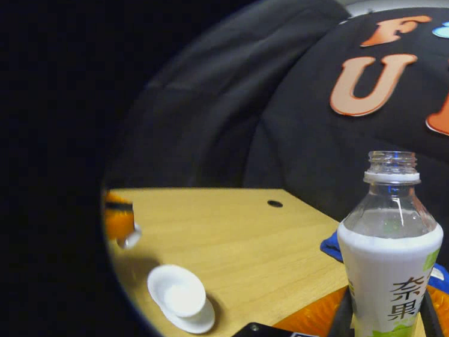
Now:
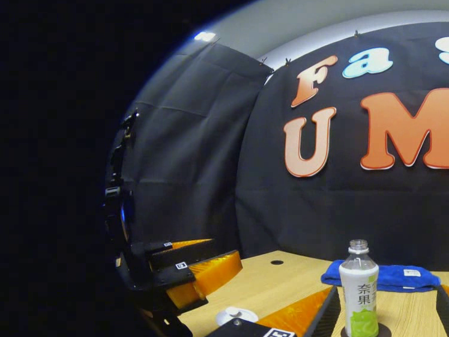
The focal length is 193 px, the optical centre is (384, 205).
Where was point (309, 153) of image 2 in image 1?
[364, 92]
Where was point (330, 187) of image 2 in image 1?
[375, 136]
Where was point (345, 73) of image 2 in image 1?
[437, 32]
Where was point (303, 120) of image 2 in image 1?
[370, 59]
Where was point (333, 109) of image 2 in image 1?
[413, 57]
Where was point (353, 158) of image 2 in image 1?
[418, 112]
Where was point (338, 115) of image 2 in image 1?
[417, 64]
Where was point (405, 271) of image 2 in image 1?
hidden
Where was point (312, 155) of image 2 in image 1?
[367, 95]
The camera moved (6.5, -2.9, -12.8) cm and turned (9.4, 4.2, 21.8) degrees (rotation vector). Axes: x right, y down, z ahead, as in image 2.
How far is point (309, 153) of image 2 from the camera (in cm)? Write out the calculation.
In image 1: (364, 92)
Lens distortion: too large to triangulate
Depth ≈ 66.6 cm
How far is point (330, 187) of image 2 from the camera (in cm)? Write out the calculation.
In image 1: (375, 136)
Lens distortion: too large to triangulate
Depth ≈ 63.2 cm
